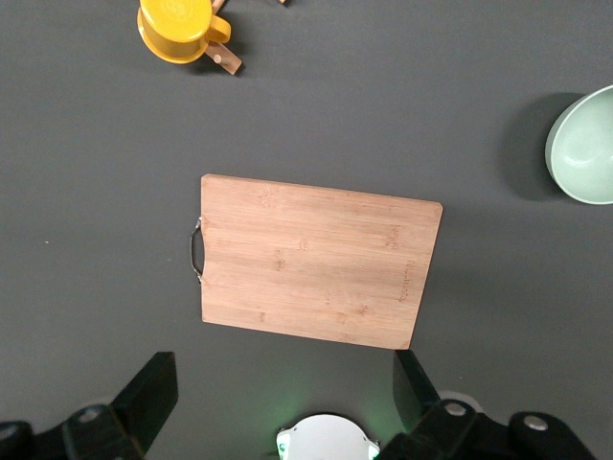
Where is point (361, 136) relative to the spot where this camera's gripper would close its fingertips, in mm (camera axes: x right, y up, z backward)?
(78, 189, -318)

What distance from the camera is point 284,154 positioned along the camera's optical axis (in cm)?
49.9

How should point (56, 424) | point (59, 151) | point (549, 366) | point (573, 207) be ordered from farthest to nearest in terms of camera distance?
point (56, 424)
point (549, 366)
point (59, 151)
point (573, 207)

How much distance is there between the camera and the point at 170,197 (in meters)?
0.534

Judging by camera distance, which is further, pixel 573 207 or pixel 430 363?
pixel 430 363

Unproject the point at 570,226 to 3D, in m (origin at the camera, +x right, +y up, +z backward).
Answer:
(0.353, 0.010, -0.498)

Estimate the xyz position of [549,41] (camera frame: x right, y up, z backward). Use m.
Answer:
(0.279, 0.223, -0.427)

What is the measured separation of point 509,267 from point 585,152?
6.85 inches

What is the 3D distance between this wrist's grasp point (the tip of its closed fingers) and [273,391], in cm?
51.8

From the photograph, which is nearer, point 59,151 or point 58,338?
point 59,151

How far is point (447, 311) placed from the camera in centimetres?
55.7

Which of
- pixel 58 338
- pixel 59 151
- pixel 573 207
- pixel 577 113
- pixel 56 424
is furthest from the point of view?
pixel 56 424

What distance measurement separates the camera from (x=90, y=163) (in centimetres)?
52.7

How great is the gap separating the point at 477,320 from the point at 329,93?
0.393 m

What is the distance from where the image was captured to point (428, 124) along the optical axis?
0.470 meters

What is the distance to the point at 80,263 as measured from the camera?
1.919ft

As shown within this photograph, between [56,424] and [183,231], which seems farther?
[56,424]

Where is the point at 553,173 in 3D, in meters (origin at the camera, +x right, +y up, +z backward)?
(0.291, 0.072, -0.439)

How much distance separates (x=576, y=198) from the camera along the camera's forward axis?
485 millimetres

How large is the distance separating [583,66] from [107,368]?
0.837 metres

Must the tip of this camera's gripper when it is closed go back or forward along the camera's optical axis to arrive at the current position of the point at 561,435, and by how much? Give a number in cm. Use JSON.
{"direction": "back", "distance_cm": 7.2}

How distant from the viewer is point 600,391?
1.903 feet

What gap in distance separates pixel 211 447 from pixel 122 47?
2.230ft

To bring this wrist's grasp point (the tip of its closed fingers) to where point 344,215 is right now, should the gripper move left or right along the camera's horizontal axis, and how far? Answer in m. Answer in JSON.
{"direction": "right", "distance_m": 0.058}

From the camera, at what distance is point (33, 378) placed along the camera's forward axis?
677mm

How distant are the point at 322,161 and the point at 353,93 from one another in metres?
0.094

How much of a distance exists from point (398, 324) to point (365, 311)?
55 millimetres
